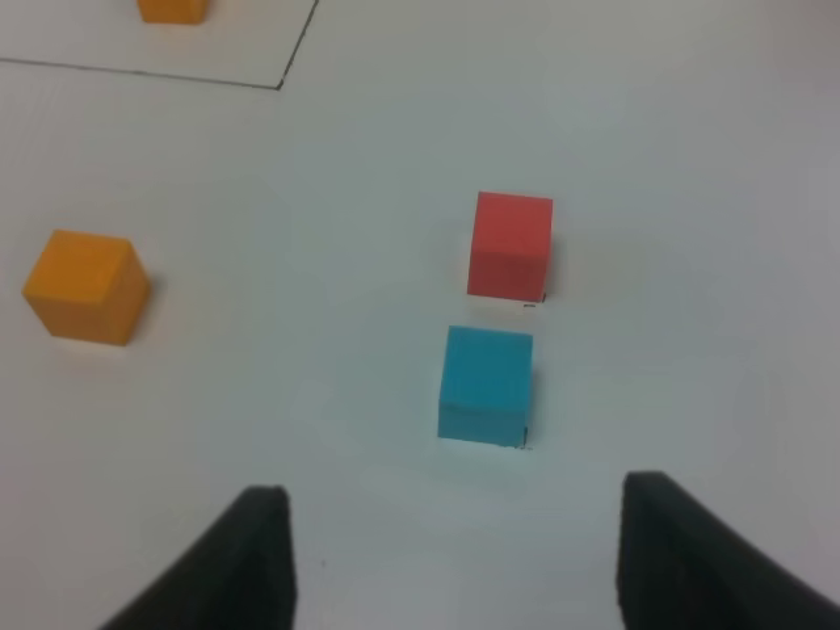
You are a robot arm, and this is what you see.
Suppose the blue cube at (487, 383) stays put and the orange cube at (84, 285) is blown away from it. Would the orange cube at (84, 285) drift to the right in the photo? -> No
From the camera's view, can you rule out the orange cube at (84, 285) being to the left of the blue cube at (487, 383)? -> No
